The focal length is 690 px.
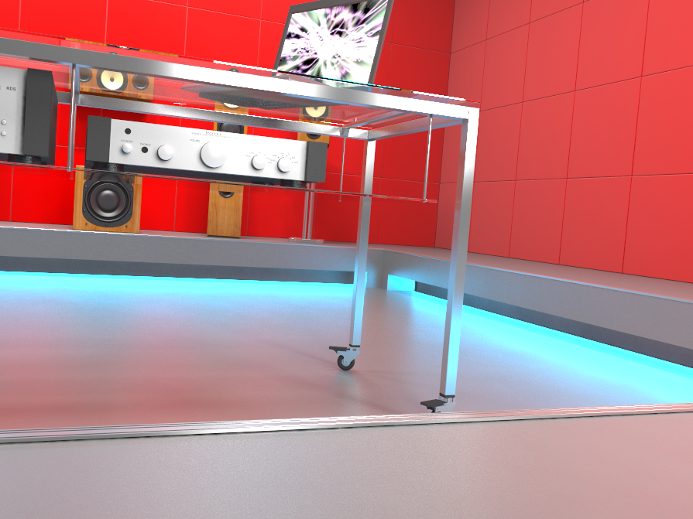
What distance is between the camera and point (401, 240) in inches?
207

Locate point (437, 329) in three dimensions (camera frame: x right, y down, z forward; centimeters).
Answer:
(37, 29, 284)

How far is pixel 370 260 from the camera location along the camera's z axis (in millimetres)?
4325

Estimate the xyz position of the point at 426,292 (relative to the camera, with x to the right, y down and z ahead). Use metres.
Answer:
(0.49, 0.20, 4.22)

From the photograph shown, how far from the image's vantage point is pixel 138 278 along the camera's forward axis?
3913 mm

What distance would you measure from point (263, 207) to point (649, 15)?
8.79 feet

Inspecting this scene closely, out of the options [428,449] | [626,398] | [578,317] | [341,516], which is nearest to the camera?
[341,516]

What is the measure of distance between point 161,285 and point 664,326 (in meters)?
2.47

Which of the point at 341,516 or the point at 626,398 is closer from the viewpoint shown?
the point at 341,516

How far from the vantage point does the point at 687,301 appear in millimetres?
2176

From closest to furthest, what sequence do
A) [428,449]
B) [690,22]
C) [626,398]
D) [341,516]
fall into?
[341,516]
[428,449]
[626,398]
[690,22]

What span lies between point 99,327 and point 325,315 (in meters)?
0.99

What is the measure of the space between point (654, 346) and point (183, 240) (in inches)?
98.7

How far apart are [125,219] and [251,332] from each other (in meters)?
1.83

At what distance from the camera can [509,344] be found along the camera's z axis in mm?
2589

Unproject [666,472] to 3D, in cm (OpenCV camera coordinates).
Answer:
(25, 17, 54)

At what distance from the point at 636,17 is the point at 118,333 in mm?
2970

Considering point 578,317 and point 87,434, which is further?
point 578,317

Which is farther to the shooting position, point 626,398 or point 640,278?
point 640,278

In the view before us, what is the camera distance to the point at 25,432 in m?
0.51

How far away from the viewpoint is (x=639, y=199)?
344 centimetres

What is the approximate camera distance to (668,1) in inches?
131

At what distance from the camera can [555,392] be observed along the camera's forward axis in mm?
1864
